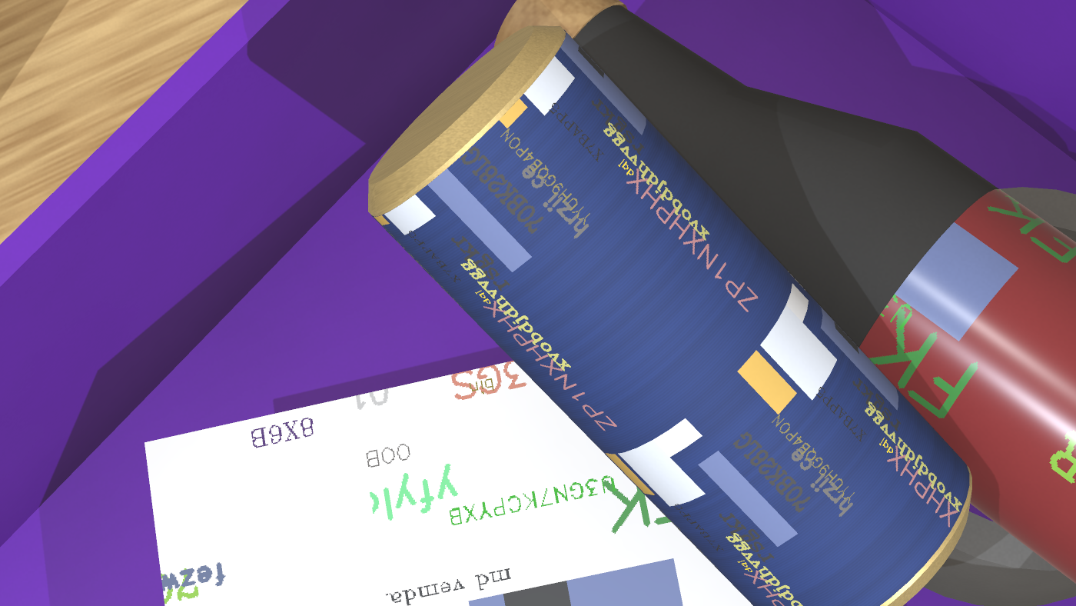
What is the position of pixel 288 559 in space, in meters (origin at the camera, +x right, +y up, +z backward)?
(-0.056, -0.058, -0.489)

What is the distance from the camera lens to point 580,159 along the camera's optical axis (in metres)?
0.41

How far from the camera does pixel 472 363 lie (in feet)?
1.86

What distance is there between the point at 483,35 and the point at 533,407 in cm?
13.9

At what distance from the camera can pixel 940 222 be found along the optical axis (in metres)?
0.46

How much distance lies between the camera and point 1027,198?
52.8cm

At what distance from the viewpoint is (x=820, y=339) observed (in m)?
0.43

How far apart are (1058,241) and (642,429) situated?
10.9cm

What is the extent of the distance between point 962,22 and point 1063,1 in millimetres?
47

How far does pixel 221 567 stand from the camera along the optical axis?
491mm

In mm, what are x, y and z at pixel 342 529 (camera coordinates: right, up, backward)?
(-44, -51, -488)

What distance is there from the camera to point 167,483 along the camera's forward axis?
49.9 centimetres

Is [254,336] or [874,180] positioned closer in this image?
[874,180]

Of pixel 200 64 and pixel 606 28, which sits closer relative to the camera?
pixel 200 64

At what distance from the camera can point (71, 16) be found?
1.983 feet

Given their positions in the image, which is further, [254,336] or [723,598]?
[254,336]

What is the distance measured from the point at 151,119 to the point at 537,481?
0.12m
